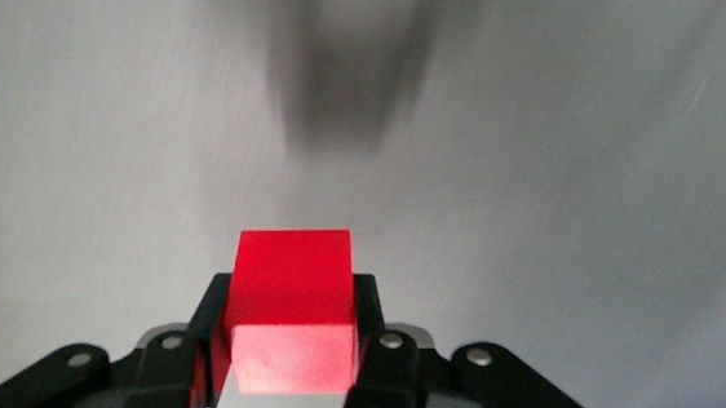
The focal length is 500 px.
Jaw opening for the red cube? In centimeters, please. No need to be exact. 3 centimetres.
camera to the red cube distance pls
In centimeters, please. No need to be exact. 13 centimetres.
